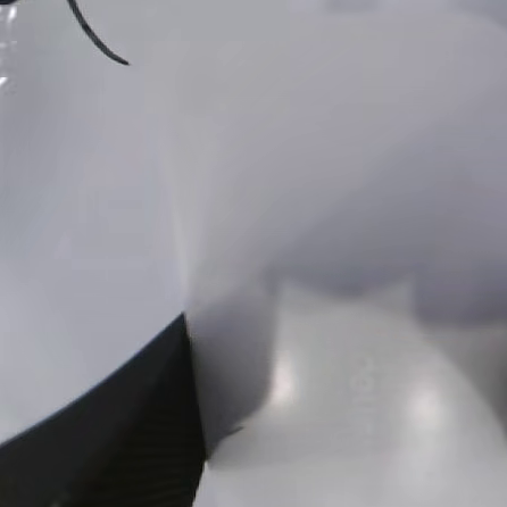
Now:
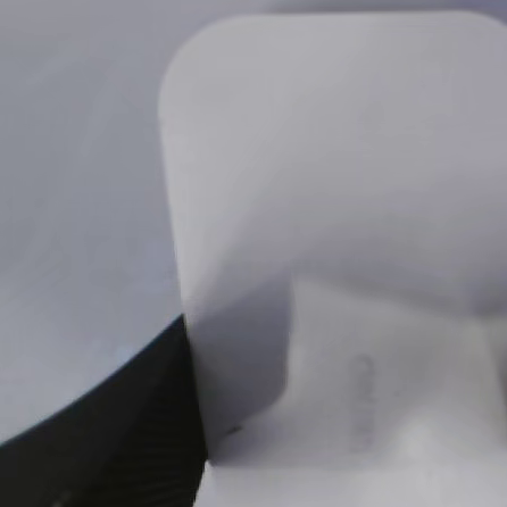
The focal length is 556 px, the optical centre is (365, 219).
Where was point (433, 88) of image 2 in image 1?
out of view
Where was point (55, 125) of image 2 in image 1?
out of view
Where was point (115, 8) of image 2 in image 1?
out of view
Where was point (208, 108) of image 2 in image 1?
out of view
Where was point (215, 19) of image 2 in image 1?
out of view
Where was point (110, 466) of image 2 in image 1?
on the gripper
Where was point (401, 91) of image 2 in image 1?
out of view
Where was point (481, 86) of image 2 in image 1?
out of view
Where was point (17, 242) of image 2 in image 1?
out of view
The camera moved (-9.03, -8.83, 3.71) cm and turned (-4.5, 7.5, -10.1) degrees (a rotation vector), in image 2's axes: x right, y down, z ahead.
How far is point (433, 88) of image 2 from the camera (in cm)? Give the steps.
Match in image 1: out of view, so can't triangulate
Depth: about 8.7 cm
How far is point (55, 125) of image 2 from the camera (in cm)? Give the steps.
Match in image 1: out of view, so can't triangulate
Depth: about 11.9 cm
